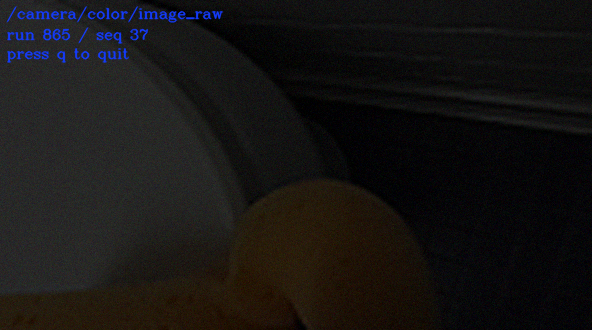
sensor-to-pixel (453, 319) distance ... 52.8 cm
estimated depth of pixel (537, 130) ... 48.5 cm
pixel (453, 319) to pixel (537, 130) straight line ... 29.4 cm
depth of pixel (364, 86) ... 49.3 cm
